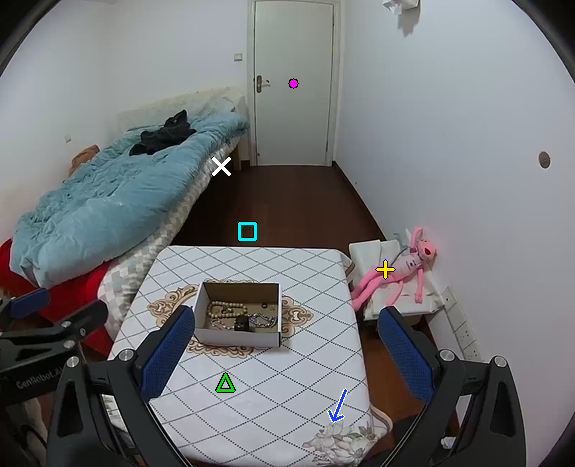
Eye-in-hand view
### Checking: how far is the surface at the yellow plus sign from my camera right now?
Looking through the camera, the surface at the yellow plus sign is about 0.891 m away.

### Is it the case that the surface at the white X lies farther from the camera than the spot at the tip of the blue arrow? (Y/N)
Y

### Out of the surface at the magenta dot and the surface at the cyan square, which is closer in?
Of the surface at the cyan square and the surface at the magenta dot, the one nearer the lens is the surface at the cyan square.

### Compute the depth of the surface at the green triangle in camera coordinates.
The photo places the surface at the green triangle at a depth of 0.355 m.

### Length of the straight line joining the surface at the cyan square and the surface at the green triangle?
The actual distance between the surface at the cyan square and the surface at the green triangle is close to 1.161 m.

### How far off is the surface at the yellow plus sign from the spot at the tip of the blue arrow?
The surface at the yellow plus sign lies at a distance from the spot at the tip of the blue arrow of about 0.716 m.

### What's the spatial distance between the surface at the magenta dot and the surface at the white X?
Between the surface at the magenta dot and the surface at the white X, the distance is 1.231 m.

